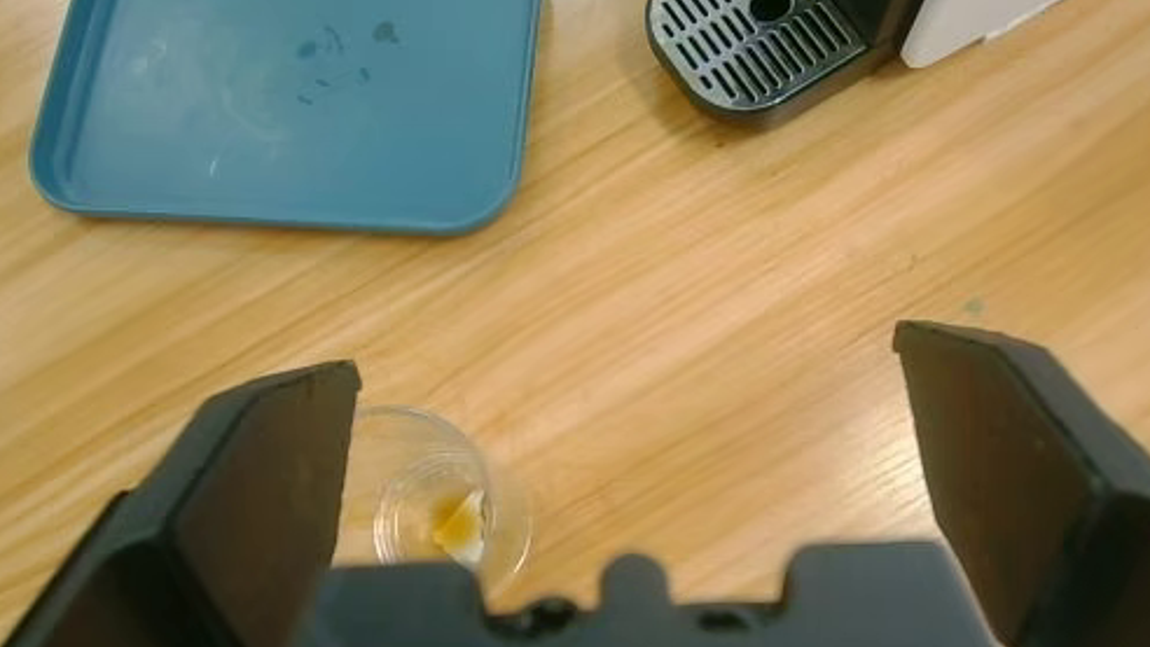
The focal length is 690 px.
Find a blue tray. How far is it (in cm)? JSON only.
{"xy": [269, 64], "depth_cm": 34.2}
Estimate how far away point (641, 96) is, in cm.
33.0
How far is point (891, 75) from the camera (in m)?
0.324
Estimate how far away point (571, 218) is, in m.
0.320
